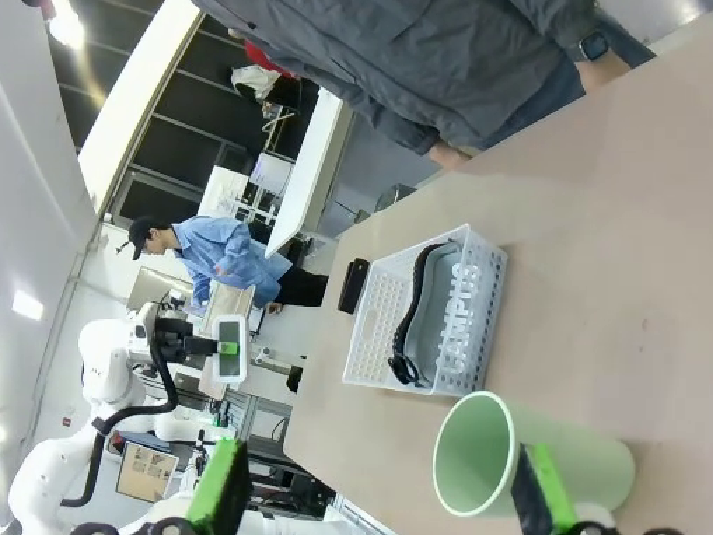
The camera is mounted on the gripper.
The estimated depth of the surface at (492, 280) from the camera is 0.64 metres.
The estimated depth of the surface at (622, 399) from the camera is 0.43 metres.
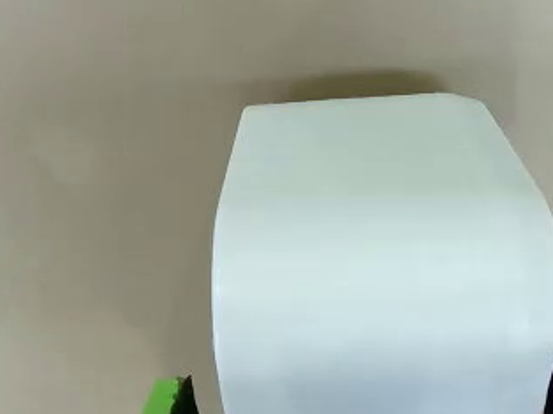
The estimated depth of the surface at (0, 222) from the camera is 0.15 metres.
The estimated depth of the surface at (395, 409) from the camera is 0.08 metres.
